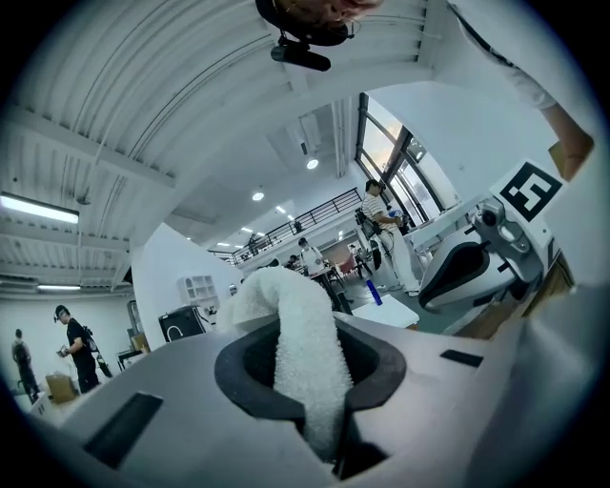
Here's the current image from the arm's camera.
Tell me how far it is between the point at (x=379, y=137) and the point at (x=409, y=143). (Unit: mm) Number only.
1107
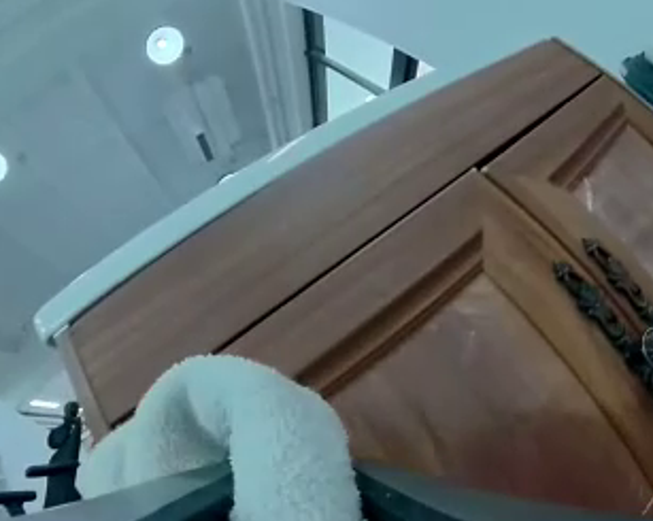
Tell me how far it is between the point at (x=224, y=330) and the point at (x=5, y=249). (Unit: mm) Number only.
5937
